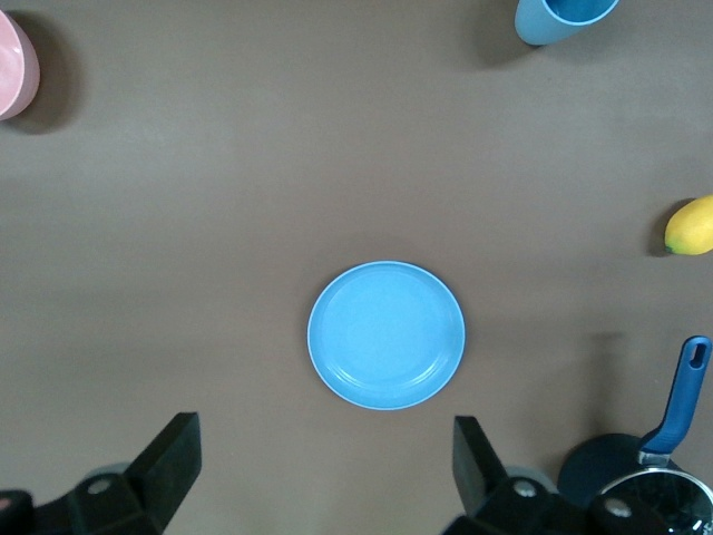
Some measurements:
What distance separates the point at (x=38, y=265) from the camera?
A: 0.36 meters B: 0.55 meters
B
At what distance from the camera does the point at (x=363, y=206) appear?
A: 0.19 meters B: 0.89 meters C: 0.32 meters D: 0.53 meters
D
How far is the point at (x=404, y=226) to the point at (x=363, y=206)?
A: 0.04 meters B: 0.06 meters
B
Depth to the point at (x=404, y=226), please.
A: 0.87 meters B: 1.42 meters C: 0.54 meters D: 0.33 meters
C
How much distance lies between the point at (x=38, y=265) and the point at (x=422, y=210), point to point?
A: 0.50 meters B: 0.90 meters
A
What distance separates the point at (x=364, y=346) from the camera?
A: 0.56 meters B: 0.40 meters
A
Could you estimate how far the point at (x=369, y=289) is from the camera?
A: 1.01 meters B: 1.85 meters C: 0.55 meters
C
